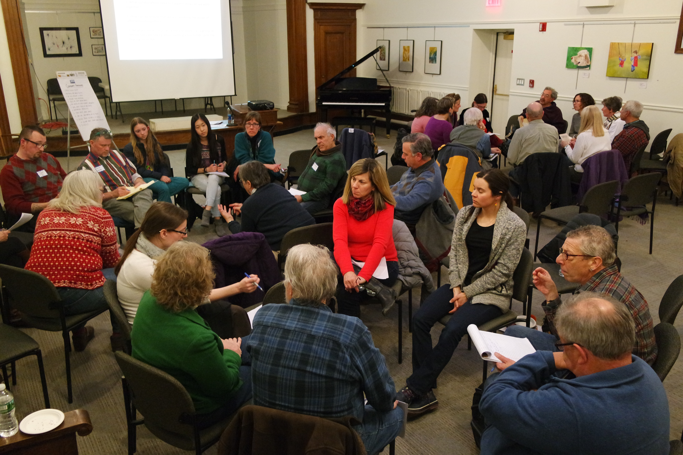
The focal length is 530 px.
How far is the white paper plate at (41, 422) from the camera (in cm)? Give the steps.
Edges: (19, 428), (64, 414)
Real span ~ 14.0 cm
Apparent span = sqrt((64 - 19)**2 + (428 - 414)**2) = 47 px
Depth = focal length * real span / apparent span = 530 * 14.0 / 47 = 157.9 cm
